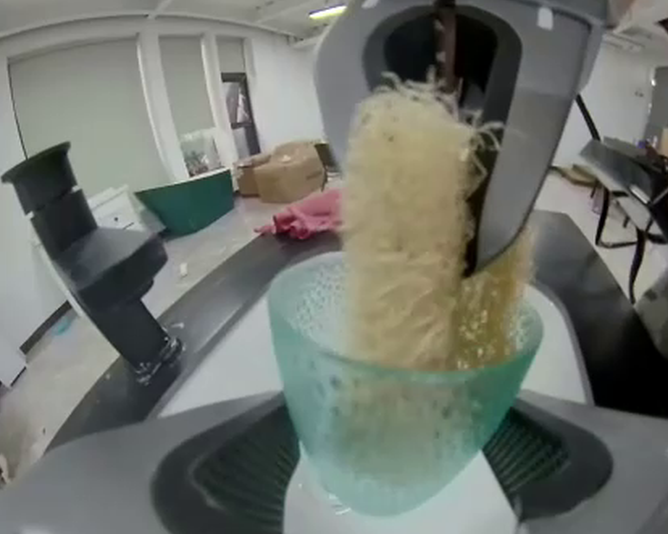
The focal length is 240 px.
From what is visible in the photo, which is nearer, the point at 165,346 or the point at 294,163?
the point at 165,346

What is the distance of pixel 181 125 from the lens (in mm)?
2854

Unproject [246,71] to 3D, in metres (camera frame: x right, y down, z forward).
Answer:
(-1.606, -3.226, 3.480)

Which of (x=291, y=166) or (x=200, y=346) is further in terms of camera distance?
(x=291, y=166)

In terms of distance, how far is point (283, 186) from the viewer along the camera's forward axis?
2.878m

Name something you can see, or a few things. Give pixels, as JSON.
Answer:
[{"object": "tan loofah scrubber", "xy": [413, 221]}, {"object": "translucent teal cup", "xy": [405, 399]}]

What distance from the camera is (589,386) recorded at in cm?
10.1

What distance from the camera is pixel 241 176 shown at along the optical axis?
3.322 metres

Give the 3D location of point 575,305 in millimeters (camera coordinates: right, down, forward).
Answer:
(220, 36, 156)

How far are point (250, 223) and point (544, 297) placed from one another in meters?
2.760

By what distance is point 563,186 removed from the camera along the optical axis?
2.360 m

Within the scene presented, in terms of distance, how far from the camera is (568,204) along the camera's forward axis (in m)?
1.931

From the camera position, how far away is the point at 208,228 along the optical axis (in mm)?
2754

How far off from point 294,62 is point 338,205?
5265 mm

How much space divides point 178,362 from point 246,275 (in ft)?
0.410

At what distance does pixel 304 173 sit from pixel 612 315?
10.424 ft

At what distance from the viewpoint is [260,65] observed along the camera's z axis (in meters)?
3.530

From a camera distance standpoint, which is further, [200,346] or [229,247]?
[229,247]
